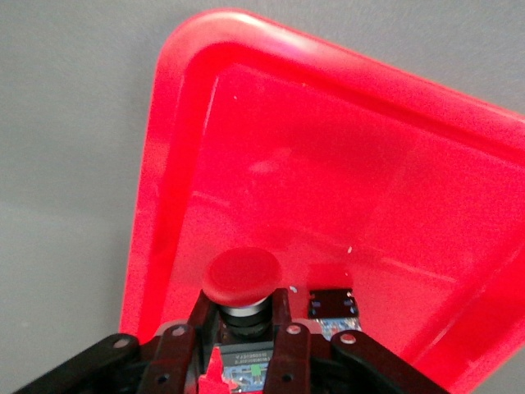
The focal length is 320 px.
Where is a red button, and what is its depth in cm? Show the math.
Pixel: (243, 275)
Opposite edges: (204, 277), (280, 277)
Size in pixels = 280 - 204 = 76 px
True size ≈ 3.7 cm
Distance from the camera = focal length × true size / size in pixels = 320 × 3.7 / 76 = 15.6 cm
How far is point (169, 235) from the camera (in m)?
0.219
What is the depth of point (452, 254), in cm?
21.4
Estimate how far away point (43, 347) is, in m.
0.313
